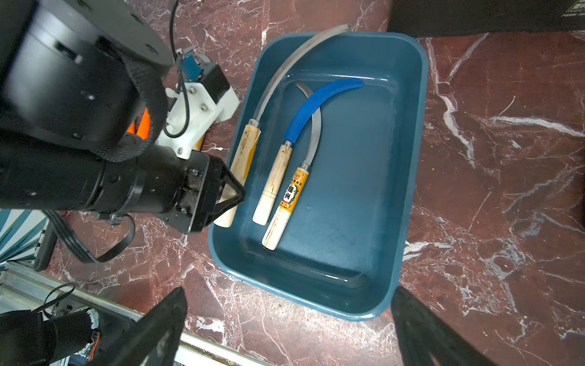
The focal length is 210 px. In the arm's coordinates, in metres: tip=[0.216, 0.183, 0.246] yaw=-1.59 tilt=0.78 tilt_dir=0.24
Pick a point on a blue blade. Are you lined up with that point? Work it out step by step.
Blue blade: at (350, 83)
Going straight down, the gripper lands at: (326, 261)
Gap right in the picture ≈ 0.055 m
Gap up in the picture ≈ 0.272 m
Picture right, in the arm's axes = (cos(yaw), sin(yaw)) = (cos(-1.59), sin(-1.59)) = (-0.019, -1.000)
Picture up, in the arm's axes = (-sin(yaw), cos(yaw)) = (1.000, -0.019)
Move = gap right · picture right + gap up · picture up = 0.055 · (-0.019, -1.000) + 0.272 · (1.000, -0.019) = (0.271, -0.060) m
New position = tip + move = (0.216, 0.183) + (0.271, -0.060) = (0.487, 0.123) m
Distance to move = √(0.271² + (-0.060)²) = 0.278 m
Lined up (within 0.02 m)? 0.278 ≥ 0.02, so no
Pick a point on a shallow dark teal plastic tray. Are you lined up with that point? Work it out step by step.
Shallow dark teal plastic tray: at (332, 267)
Going straight down, the gripper lands at: (326, 261)
Gap right in the picture ≈ 0.009 m
Gap up in the picture ≈ -0.009 m
Picture right, in the arm's axes = (cos(yaw), sin(yaw)) = (cos(-1.59), sin(-1.59)) = (-0.019, -1.000)
Picture up, in the arm's axes = (-sin(yaw), cos(yaw)) = (1.000, -0.019)
Move = gap right · picture right + gap up · picture up = 0.009 · (-0.019, -1.000) + (-0.009) · (1.000, -0.019) = (-0.009, -0.009) m
New position = tip + move = (0.216, 0.183) + (-0.009, -0.009) = (0.207, 0.174) m
Distance to move = √((-0.009)² + (-0.009)²) = 0.013 m
Lined up (within 0.02 m)? 0.013 < 0.02, so yes
